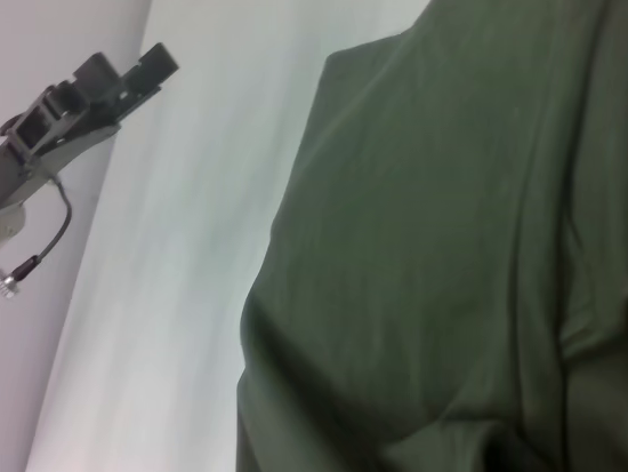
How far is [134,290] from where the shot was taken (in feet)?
2.384

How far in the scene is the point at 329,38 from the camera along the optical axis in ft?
1.601

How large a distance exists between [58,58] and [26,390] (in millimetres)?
485

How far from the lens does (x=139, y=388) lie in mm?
629

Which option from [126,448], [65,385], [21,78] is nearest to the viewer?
[126,448]

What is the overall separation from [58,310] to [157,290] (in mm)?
421

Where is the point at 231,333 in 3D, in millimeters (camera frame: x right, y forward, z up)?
(-59, 492, -69)

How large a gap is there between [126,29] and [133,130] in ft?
0.885

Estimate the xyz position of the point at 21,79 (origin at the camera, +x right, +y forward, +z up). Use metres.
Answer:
(-0.423, 1.025, 0.227)

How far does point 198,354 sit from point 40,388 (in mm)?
552

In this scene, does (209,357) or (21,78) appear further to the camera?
(21,78)

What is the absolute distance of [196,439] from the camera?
0.494 meters

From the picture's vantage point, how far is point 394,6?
422 mm

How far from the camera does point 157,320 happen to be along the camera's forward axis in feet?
2.091

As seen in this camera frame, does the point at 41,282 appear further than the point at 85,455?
Yes

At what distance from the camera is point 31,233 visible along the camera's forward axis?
1023mm

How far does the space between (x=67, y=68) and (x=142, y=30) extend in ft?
0.408

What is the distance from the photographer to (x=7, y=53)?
101.7cm

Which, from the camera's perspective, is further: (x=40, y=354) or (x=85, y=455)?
(x=40, y=354)

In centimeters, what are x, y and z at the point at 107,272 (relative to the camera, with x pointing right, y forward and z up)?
(-24.8, 84.5, -4.4)

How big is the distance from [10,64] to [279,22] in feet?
1.978

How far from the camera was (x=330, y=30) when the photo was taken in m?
0.490

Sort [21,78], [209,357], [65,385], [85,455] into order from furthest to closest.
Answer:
[21,78] → [65,385] → [85,455] → [209,357]
